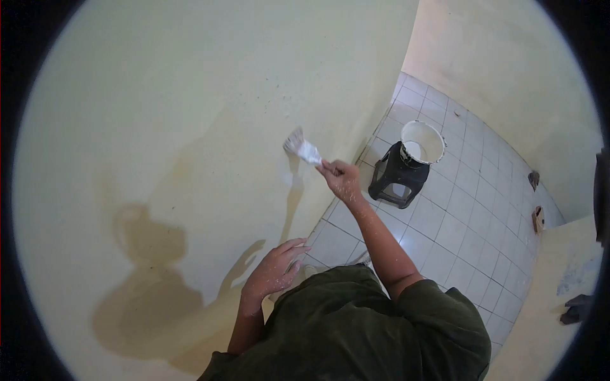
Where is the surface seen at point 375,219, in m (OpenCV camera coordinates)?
(0.154, 0.053, 0.444)

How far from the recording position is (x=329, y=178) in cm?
47.1

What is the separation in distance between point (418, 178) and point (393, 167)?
0.191m

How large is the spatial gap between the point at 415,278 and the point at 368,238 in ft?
0.508

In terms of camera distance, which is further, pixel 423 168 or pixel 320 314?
pixel 423 168

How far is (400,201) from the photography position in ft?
4.553

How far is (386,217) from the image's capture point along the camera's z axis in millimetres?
1476

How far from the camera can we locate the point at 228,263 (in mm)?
461

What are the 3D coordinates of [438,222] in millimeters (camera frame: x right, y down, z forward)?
(1086, 221, 1394)

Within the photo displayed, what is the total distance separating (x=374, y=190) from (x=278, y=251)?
1.239 m

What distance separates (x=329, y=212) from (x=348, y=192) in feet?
3.608

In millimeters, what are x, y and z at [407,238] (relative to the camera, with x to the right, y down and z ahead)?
(766, 331, 1380)

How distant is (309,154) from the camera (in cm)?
45.6

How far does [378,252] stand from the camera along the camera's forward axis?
1.365 feet

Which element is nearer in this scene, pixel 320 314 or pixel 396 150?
pixel 320 314

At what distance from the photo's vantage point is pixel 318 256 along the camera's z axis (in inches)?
56.79

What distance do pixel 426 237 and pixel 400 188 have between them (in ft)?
1.544

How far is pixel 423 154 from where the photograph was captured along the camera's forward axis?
42.23 inches

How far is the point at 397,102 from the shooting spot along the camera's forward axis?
67.11 inches

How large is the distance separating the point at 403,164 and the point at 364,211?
2.748 feet
